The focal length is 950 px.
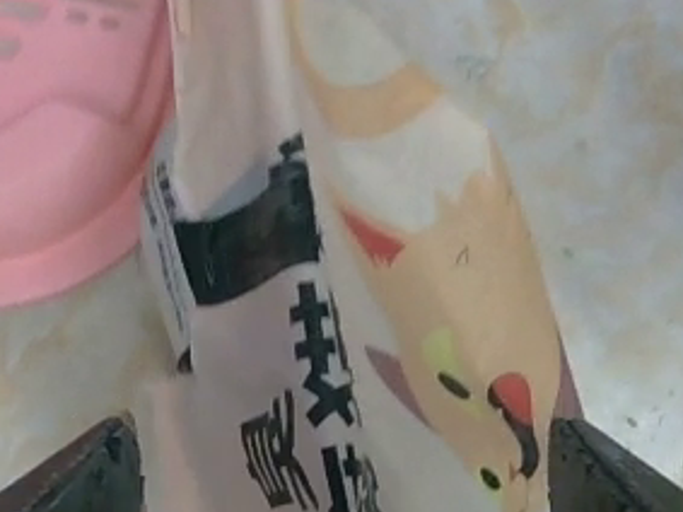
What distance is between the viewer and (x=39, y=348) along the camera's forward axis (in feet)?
1.091

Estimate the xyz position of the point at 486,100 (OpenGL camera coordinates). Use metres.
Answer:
(0.056, 0.059, -0.369)

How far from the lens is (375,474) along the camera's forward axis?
0.587 ft

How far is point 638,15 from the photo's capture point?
1.254 ft

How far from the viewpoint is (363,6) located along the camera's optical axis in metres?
0.369

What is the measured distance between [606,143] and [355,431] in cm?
23.2

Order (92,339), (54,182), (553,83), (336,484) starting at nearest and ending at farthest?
(336,484)
(54,182)
(92,339)
(553,83)

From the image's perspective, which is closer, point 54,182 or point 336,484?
point 336,484

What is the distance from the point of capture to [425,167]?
9.29 inches

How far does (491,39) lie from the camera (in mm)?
373

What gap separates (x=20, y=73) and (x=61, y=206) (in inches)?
1.55

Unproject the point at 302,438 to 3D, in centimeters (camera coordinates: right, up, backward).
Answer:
(-0.7, -3.5, -18.1)

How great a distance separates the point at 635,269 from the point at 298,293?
0.220 metres

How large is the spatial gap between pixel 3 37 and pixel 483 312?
150mm

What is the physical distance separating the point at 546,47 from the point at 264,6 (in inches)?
7.95

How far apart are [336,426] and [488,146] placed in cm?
10.1

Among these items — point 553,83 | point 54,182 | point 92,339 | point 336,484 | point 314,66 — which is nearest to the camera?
point 336,484

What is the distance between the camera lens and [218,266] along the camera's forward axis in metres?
0.194

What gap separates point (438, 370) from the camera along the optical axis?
0.732ft

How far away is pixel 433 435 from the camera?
20.6cm

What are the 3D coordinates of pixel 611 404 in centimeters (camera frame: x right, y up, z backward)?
(10.2, -5.6, -35.4)

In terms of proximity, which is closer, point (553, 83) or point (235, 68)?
point (235, 68)

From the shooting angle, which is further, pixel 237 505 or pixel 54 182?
pixel 54 182
